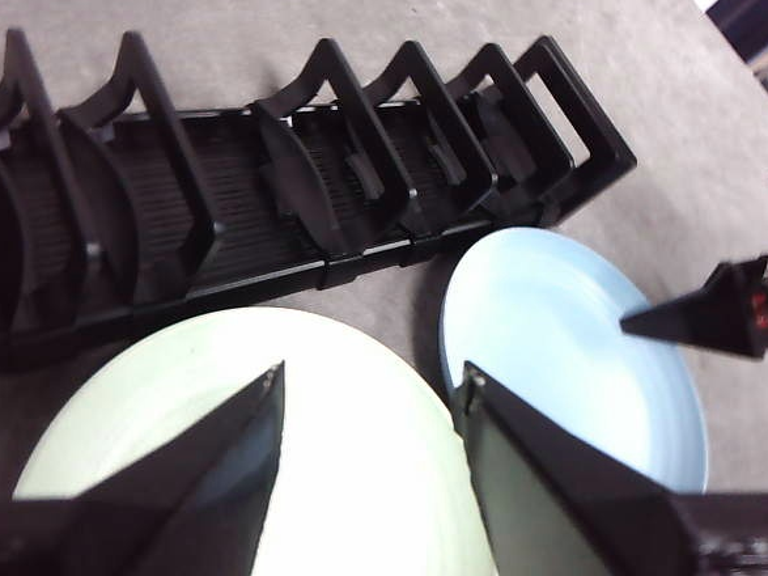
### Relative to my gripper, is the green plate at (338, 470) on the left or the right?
left

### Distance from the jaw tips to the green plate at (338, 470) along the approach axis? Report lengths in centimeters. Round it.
13cm

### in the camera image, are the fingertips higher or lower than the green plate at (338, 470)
higher

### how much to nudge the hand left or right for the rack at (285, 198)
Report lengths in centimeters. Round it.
left: 5cm

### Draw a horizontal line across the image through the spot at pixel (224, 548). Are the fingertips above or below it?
above

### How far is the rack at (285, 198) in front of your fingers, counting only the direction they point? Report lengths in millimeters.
221mm

